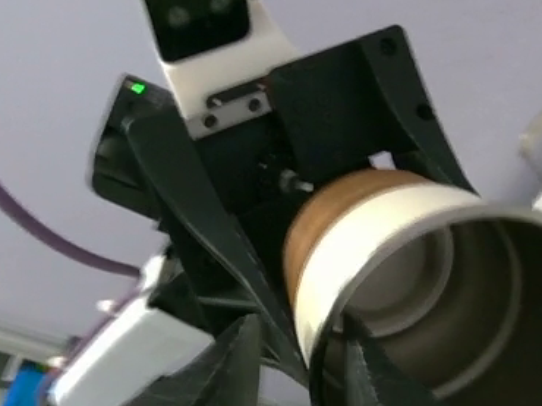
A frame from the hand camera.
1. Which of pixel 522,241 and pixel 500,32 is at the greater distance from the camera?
pixel 500,32
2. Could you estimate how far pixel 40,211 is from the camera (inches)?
29.8
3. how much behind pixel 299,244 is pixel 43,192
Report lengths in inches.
22.3
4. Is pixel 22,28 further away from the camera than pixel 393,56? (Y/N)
Y.
